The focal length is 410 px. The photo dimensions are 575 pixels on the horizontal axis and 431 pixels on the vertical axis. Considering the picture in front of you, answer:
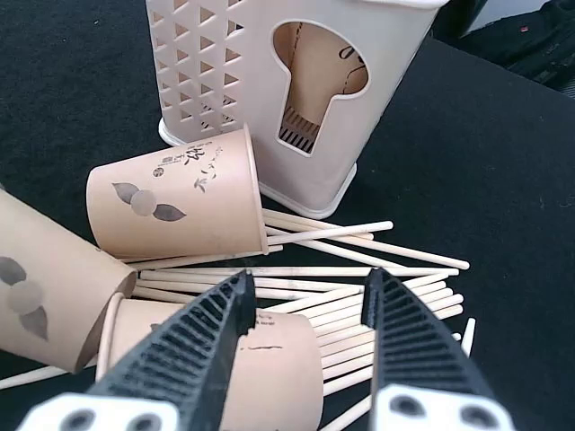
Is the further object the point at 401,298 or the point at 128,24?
the point at 128,24

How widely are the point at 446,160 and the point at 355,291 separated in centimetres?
13.4

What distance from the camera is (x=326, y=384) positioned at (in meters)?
0.212

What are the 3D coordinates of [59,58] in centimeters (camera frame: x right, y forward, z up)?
(-16.1, 29.6, 11.0)

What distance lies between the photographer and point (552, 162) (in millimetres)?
324

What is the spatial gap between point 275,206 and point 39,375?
0.157 metres

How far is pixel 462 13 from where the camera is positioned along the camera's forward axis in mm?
883

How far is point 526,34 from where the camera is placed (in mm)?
766

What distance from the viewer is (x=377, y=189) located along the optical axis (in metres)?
0.284

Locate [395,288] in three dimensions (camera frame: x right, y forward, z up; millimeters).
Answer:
(32, 116, -22)

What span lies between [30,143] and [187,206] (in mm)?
139

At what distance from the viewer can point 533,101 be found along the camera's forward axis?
360 mm

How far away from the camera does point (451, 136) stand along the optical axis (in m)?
0.321

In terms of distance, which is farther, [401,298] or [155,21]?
[155,21]

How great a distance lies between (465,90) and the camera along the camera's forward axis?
0.352m

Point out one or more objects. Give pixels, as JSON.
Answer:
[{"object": "cup", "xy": [269, 360]}]

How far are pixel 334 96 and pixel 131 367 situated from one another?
147mm

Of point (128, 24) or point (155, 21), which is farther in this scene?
point (128, 24)
